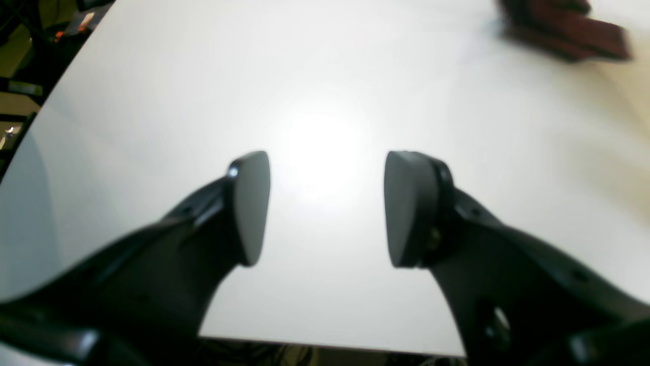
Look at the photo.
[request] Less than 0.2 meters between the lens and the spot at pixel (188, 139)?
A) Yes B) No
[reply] B
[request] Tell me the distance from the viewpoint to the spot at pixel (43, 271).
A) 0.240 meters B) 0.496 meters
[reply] A
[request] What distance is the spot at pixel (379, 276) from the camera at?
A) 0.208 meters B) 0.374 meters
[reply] A
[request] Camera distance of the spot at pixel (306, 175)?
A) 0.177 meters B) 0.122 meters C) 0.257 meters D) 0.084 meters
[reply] C
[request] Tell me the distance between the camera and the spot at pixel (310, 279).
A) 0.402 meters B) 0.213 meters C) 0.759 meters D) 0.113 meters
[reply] B
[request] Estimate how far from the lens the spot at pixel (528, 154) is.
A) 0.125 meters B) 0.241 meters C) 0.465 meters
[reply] B
